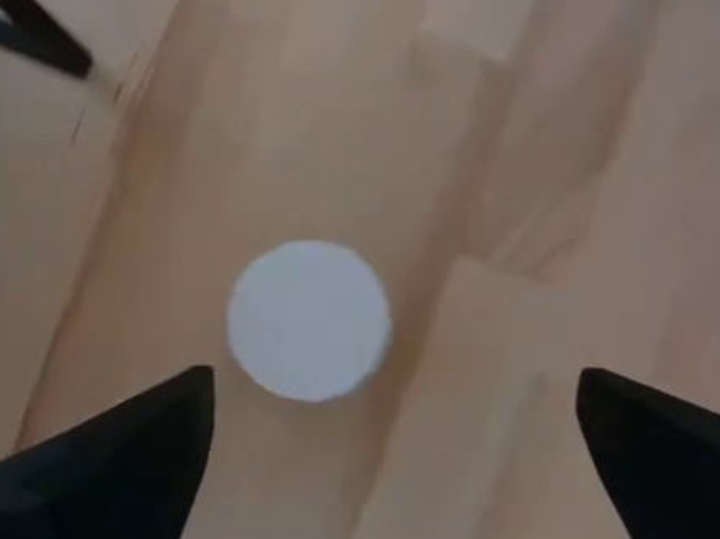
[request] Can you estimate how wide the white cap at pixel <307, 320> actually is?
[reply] 1.8 inches
